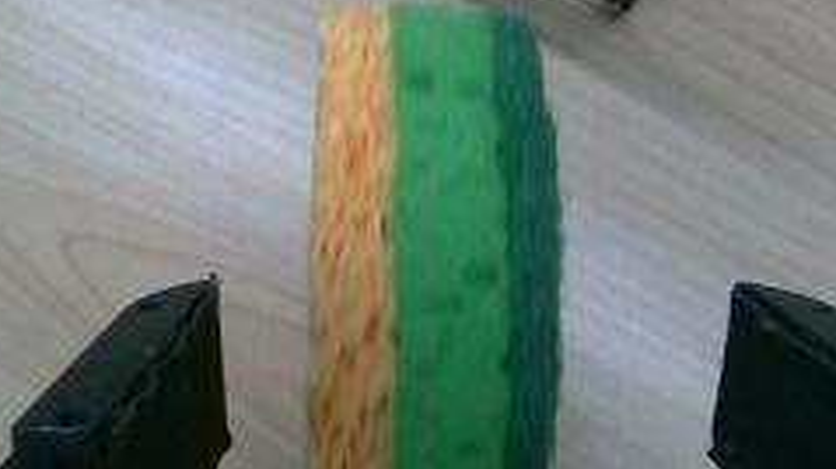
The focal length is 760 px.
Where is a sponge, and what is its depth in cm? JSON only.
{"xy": [435, 313], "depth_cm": 7.9}
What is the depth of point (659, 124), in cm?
18.5
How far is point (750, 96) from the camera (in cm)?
18.5
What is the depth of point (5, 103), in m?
0.189
